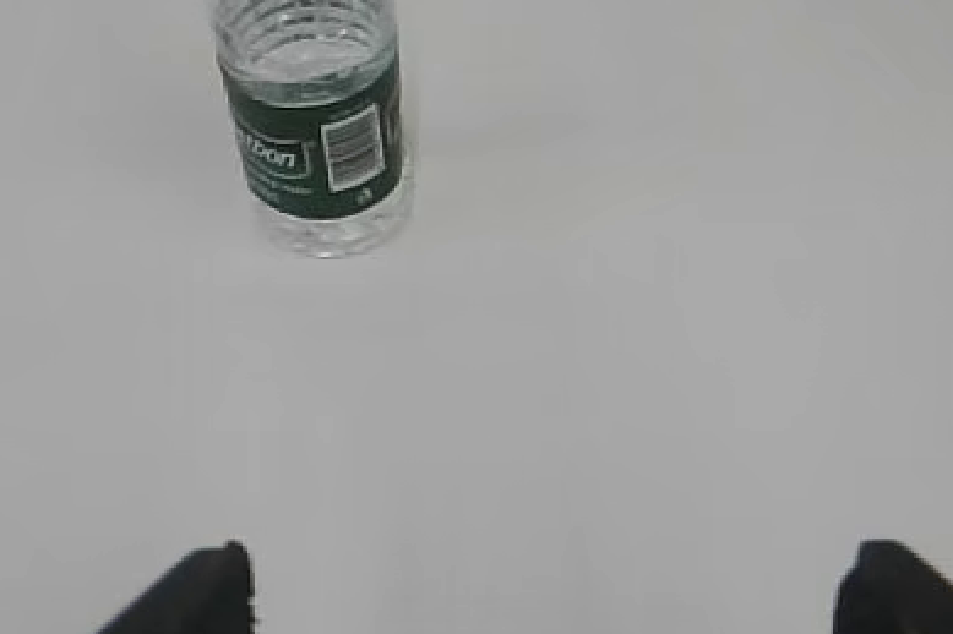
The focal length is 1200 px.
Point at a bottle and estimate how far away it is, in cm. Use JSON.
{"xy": [312, 47], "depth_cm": 38.0}
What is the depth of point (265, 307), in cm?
43.8
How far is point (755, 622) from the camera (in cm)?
37.4
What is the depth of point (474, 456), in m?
0.40
